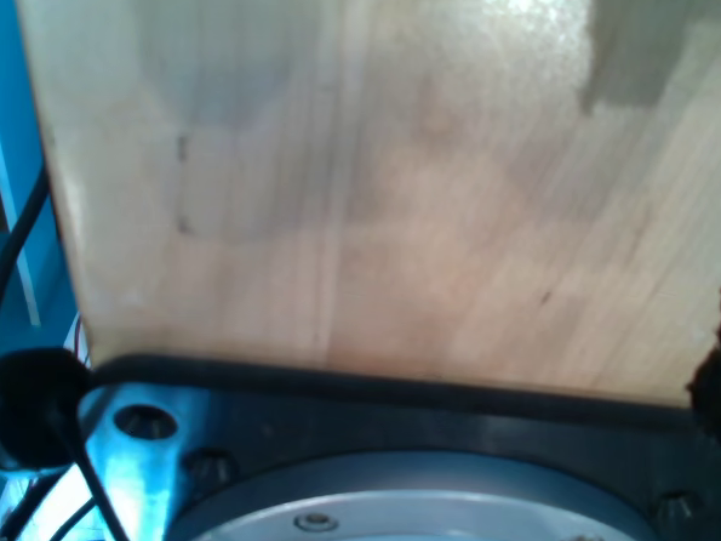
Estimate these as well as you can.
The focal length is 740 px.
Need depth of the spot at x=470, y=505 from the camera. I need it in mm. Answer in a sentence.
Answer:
Measured from the camera, the spot at x=470, y=505 is 139 millimetres away.
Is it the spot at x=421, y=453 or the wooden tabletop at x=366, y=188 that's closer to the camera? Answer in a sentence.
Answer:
Out of the spot at x=421, y=453 and the wooden tabletop at x=366, y=188, closest to the camera is the wooden tabletop at x=366, y=188.
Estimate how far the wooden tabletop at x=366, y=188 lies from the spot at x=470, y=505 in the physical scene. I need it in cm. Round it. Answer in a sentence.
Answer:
Measured in 3D, the distance from the spot at x=470, y=505 to the wooden tabletop at x=366, y=188 is 7 centimetres.
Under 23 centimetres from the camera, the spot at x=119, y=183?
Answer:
Yes.
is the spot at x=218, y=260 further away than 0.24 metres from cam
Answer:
No.
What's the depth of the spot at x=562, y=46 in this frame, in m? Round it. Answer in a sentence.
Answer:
In camera coordinates, the spot at x=562, y=46 has a depth of 0.10 metres.
